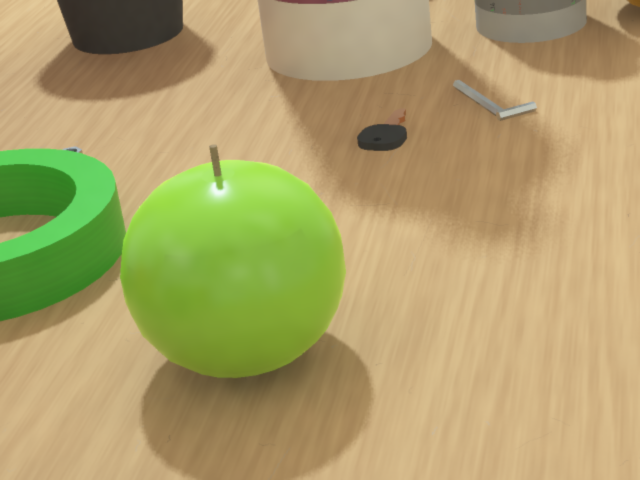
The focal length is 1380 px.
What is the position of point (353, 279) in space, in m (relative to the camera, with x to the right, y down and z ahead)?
(0.012, 0.015, 0.508)

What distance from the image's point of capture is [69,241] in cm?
51.5

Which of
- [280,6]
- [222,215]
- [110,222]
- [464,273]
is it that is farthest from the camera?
[280,6]

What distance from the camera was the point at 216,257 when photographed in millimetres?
419

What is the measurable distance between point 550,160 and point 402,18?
0.464 feet

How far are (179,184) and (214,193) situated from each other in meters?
0.016

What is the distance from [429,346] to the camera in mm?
462

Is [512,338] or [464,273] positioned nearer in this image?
[512,338]

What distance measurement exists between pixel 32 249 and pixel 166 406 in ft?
0.313

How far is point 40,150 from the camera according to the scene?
1.934 feet

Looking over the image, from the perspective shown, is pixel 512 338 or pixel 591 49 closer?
pixel 512 338

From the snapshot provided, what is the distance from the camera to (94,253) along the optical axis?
527mm

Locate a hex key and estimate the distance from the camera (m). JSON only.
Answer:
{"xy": [493, 106], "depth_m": 0.625}

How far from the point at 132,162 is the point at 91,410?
0.648 feet

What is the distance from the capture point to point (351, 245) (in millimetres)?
532

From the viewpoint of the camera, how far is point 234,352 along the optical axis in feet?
1.408

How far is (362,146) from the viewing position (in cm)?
60.9

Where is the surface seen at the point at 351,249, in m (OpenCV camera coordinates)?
(0.012, 0.004, 0.529)
